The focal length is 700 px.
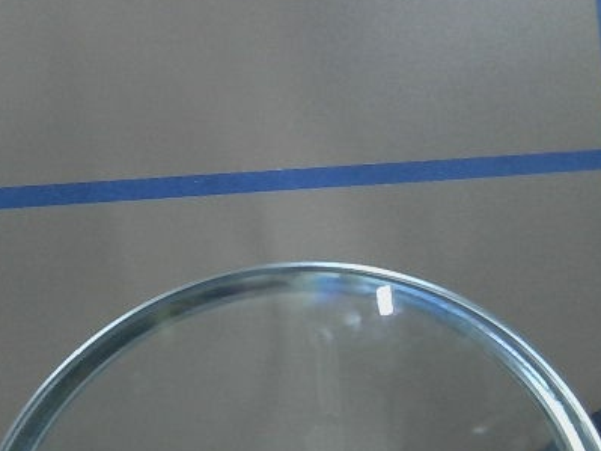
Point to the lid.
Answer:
[294,445]

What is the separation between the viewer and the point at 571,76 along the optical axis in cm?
35.9

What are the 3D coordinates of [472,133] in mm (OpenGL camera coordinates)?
(84, 45, -352)

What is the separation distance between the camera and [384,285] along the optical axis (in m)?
0.228

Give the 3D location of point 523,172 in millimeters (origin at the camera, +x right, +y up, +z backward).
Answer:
(110, 26, -353)

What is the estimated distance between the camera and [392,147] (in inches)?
13.66

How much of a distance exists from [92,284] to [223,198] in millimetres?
74

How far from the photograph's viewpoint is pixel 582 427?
0.705 feet

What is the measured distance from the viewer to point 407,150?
0.348m

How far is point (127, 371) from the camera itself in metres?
0.223

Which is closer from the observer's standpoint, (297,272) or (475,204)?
(297,272)

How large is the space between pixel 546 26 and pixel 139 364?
0.863 feet

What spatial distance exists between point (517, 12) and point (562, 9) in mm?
23

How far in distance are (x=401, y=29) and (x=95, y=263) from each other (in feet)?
0.611

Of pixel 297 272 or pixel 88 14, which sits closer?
pixel 297 272

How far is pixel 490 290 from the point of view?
34.6 centimetres

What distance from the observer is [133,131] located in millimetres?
335
